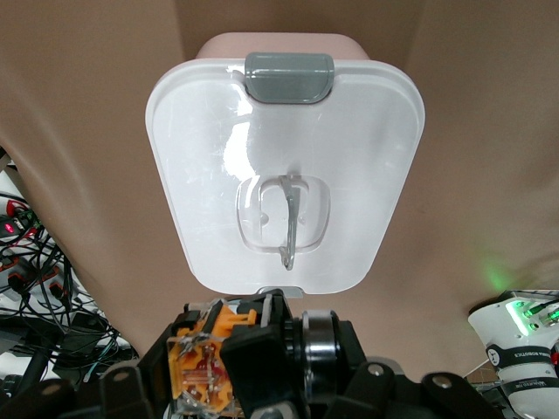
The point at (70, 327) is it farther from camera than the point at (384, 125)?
Yes
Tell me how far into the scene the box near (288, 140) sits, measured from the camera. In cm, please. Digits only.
29.0
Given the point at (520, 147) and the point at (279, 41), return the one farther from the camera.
point at (520, 147)
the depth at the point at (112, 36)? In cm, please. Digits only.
36.7
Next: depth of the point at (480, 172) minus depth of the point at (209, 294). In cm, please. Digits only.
-25.6
